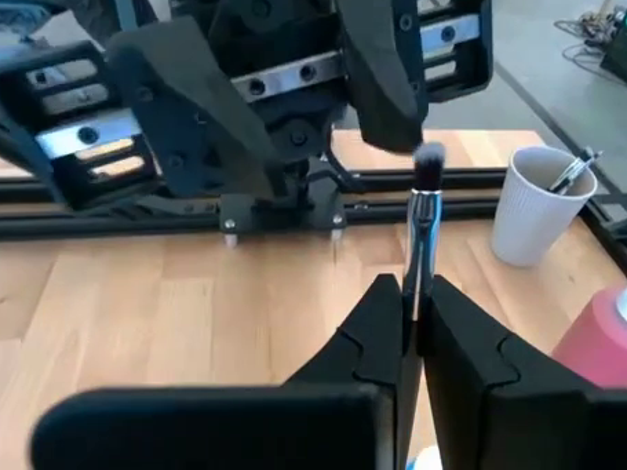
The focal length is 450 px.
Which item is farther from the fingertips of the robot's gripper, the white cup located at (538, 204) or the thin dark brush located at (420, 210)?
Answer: the white cup
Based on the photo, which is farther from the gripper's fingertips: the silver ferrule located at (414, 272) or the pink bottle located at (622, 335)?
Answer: the pink bottle
